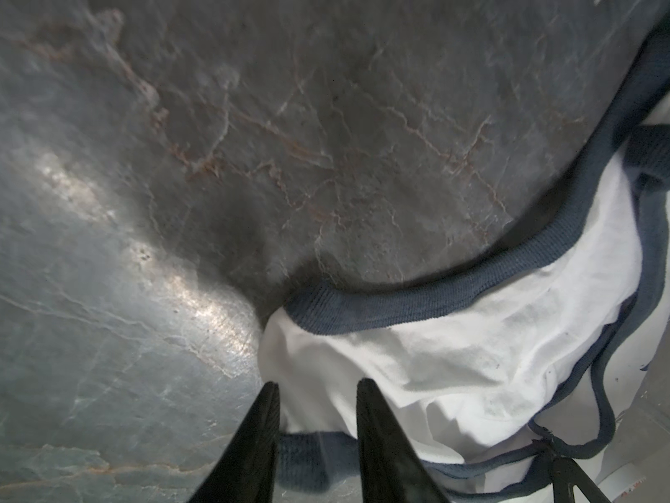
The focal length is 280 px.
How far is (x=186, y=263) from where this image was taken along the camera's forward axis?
0.09 meters

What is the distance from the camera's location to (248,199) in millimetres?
83

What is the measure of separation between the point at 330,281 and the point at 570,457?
265mm

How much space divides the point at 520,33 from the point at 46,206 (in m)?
0.14

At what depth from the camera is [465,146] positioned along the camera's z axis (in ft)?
0.34

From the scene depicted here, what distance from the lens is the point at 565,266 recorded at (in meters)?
0.16

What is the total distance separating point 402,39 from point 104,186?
8.8 cm

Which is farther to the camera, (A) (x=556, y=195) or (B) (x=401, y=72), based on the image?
(A) (x=556, y=195)

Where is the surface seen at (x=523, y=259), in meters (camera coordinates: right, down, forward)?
(0.086, 0.003, 0.134)

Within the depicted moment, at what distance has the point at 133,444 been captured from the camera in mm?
111

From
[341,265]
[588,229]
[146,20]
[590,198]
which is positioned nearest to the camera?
[146,20]

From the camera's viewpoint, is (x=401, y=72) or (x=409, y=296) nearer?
(x=401, y=72)

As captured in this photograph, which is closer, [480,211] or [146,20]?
[146,20]

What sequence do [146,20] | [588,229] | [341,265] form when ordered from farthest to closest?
[588,229] → [341,265] → [146,20]

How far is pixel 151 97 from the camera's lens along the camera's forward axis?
6.4 centimetres

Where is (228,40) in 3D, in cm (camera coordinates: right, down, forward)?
(-2.6, -4.7, 6.4)

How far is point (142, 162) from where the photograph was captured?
0.07 meters

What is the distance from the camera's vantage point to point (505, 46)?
0.297 ft

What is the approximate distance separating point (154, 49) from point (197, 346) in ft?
0.28

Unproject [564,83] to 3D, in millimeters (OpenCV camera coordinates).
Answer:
(84, -58, 106)

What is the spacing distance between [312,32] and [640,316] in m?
0.30

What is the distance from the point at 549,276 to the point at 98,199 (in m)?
0.20

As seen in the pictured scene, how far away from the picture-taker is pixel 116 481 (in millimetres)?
117
